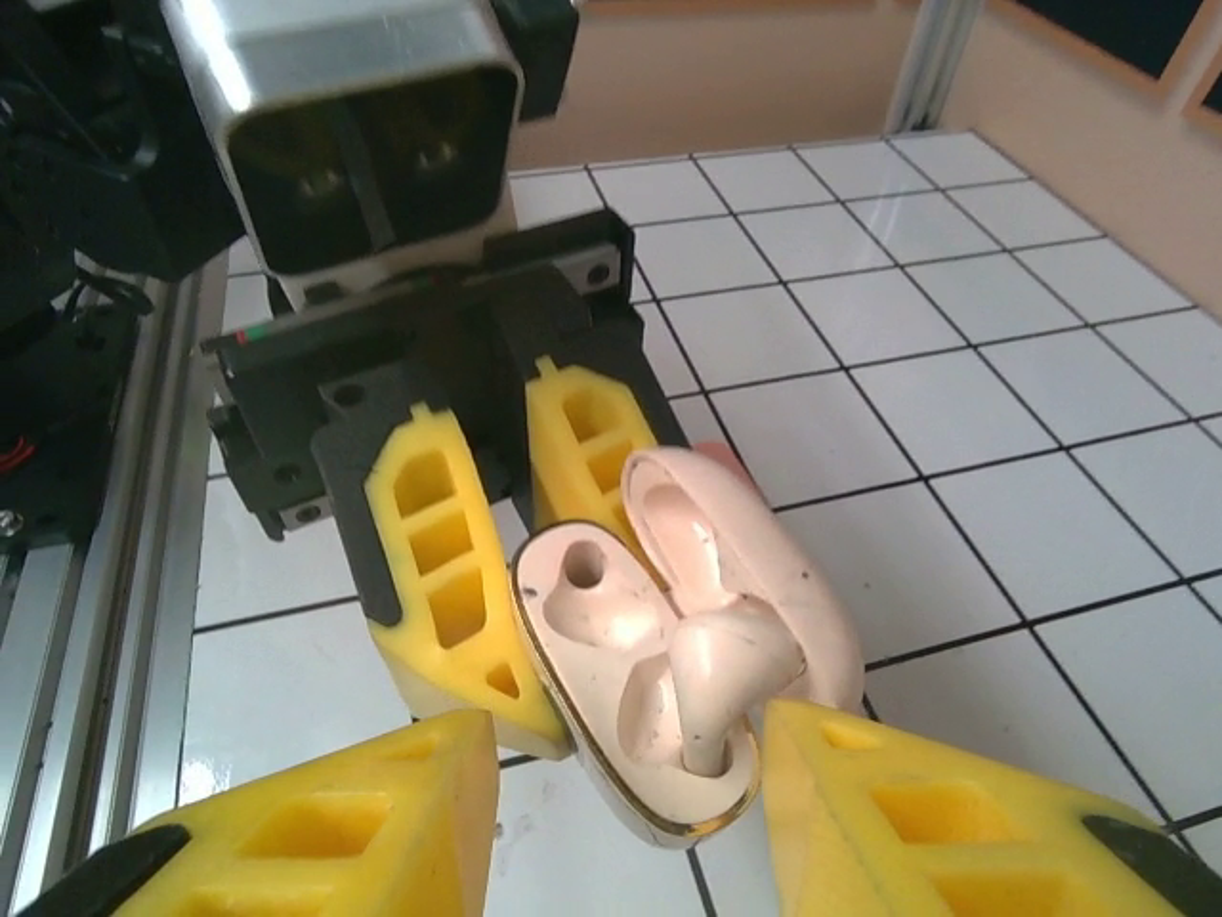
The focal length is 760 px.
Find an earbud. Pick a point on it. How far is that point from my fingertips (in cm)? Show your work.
Where the fingertips would meet: at (627, 744), depth: about 9.3 cm
Earbud: at (722, 669), depth: about 9.9 cm
Ahead = object depth - fingertip depth = 9.9 - 9.3 = 0.6 cm
Right of the fingertips: about 1.3 cm
Down from the fingertips: about -0.8 cm
Total distance = sqrt(ahead^2 + right^2 + down^2) = sqrt(0.6^2 + 1.3^2 + (-0.8)^2) = 1.6 cm
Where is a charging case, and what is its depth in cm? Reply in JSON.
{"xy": [592, 631], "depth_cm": 12.0}
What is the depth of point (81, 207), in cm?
22.0
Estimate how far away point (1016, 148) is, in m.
0.706
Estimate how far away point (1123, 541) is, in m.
0.414
